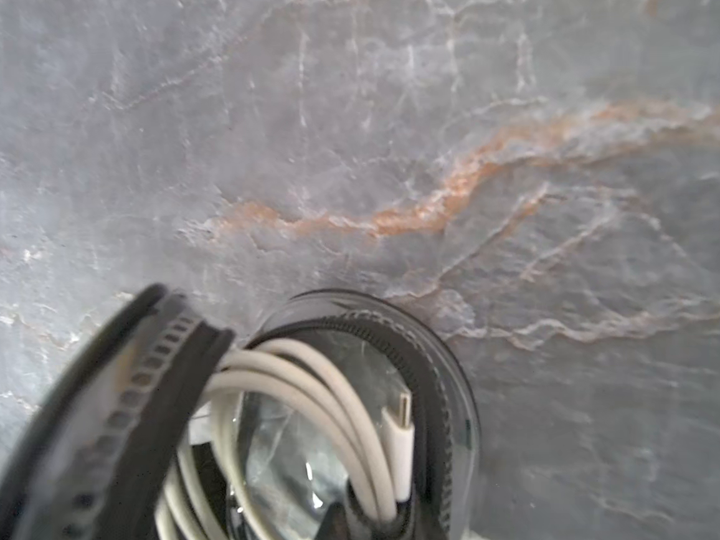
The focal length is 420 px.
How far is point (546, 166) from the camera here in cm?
8.9

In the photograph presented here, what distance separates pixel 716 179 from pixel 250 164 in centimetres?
11.1

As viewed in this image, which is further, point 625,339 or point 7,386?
point 7,386

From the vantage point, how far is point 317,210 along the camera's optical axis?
0.117 meters

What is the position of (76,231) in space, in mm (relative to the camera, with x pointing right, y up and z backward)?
(-112, 14, -171)

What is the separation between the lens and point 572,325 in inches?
3.50

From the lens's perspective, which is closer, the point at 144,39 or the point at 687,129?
the point at 687,129

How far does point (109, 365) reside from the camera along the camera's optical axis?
62 millimetres

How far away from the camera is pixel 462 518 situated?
0.098m

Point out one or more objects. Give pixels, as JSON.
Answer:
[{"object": "pouch", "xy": [446, 393]}, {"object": "white cable coil", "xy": [322, 405]}]

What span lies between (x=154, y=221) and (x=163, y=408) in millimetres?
103

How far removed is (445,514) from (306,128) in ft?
0.308

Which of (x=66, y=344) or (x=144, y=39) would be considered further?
(x=66, y=344)

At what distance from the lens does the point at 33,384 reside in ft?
0.651

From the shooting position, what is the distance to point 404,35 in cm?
10.1

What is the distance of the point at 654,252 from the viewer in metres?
0.081

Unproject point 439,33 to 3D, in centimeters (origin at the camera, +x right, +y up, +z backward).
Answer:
(1.8, 5.0, -9.7)
